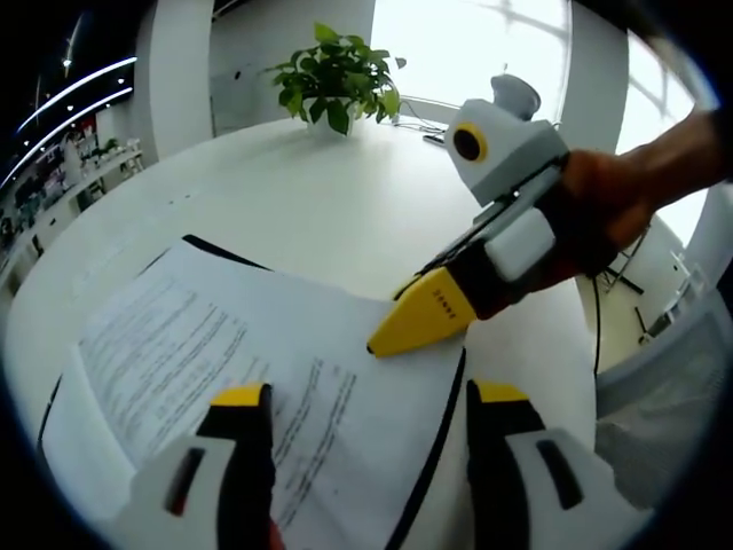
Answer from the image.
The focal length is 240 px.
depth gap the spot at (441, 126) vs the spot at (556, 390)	104.7 centimetres
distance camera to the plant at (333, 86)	47.9 centimetres
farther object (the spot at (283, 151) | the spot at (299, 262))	the spot at (283, 151)
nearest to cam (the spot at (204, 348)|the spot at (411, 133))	the spot at (204, 348)
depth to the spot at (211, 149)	58.5 centimetres
